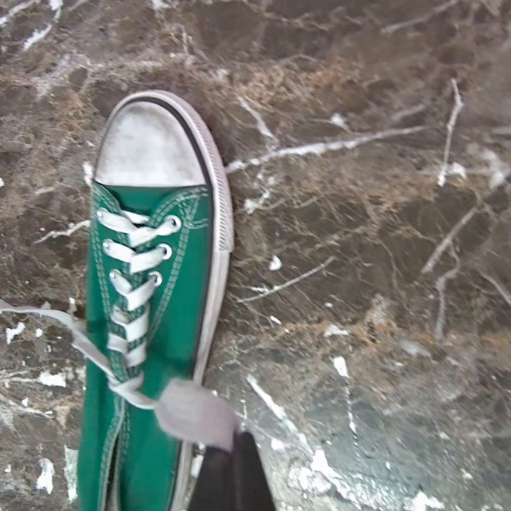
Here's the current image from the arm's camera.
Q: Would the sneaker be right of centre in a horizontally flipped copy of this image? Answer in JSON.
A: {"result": "yes"}
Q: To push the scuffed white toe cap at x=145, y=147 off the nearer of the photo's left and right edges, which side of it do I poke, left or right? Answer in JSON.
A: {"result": "right"}
